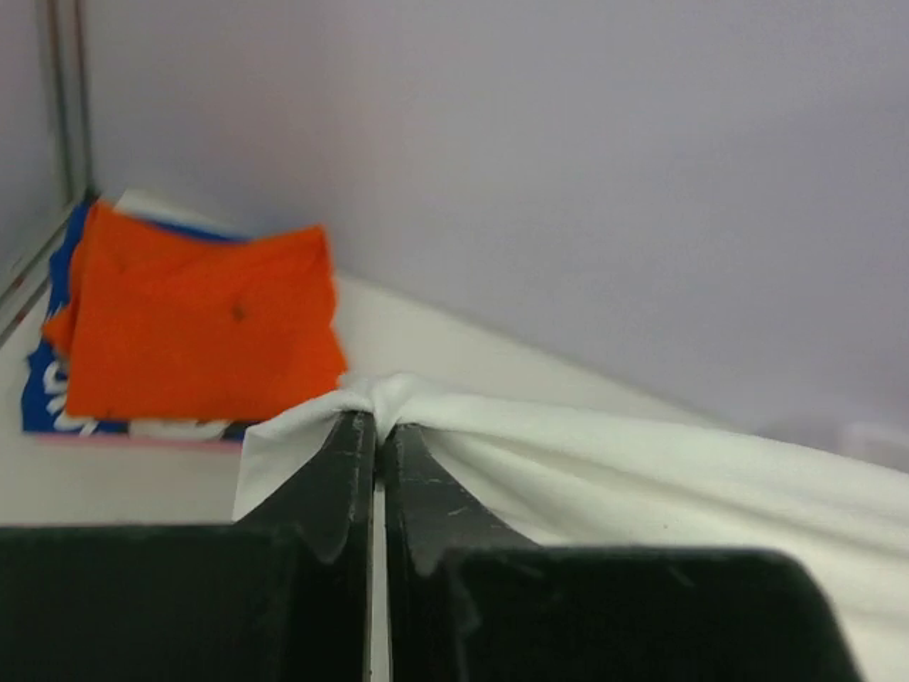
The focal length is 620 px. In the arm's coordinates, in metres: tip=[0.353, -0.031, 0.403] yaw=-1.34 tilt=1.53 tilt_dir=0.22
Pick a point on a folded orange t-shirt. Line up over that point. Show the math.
Folded orange t-shirt: pixel (193, 327)
Going straight down, the gripper lands at: (211, 679)
Offset right in the image ~ -0.065 m
Offset up in the image ~ 0.260 m
Image right, in the arm's axes = (cos(yaw), sin(yaw)) = (cos(-1.34), sin(-1.34)) = (0.229, -0.973)
Image up, in the arm's axes = (-sin(yaw), cos(yaw)) = (0.973, 0.229)
Move = offset right * image right + offset up * image up = -0.065 * (0.229, -0.973) + 0.260 * (0.973, 0.229) = (0.238, 0.123) m
New position = tip + move = (0.353, -0.031) + (0.238, 0.123) = (0.591, 0.092) m
Distance to move = sqrt(0.238**2 + 0.123**2) = 0.268 m
Lined up already (within 0.02 m)? 0.268 >= 0.02, so no
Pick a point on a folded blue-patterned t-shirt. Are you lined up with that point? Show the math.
Folded blue-patterned t-shirt: pixel (41, 391)
Going straight down, the gripper lands at: (211, 679)
Offset right in the image ~ -0.170 m
Offset up in the image ~ 0.188 m
Image right, in the arm's axes = (cos(yaw), sin(yaw)) = (cos(-1.34), sin(-1.34)) = (0.229, -0.973)
Image up, in the arm's axes = (-sin(yaw), cos(yaw)) = (0.973, 0.229)
Move = offset right * image right + offset up * image up = -0.170 * (0.229, -0.973) + 0.188 * (0.973, 0.229) = (0.144, 0.208) m
New position = tip + move = (0.353, -0.031) + (0.144, 0.208) = (0.497, 0.177) m
Distance to move = sqrt(0.144**2 + 0.208**2) = 0.253 m
Lined up (within 0.02 m)? 0.253 >= 0.02, so no
